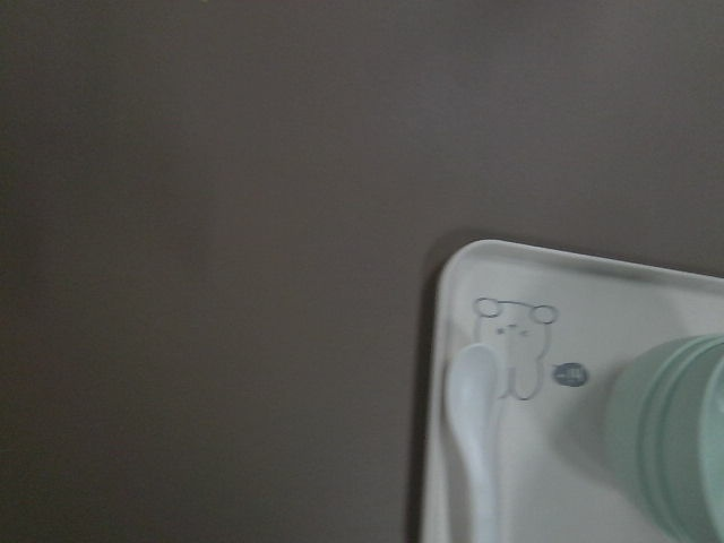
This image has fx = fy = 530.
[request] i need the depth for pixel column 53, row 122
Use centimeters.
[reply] 26.3cm
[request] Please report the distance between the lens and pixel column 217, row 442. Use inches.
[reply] 11.2in
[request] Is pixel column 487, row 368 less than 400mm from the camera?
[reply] yep
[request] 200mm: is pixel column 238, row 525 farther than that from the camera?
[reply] yep
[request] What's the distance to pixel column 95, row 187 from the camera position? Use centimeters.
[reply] 26.8cm
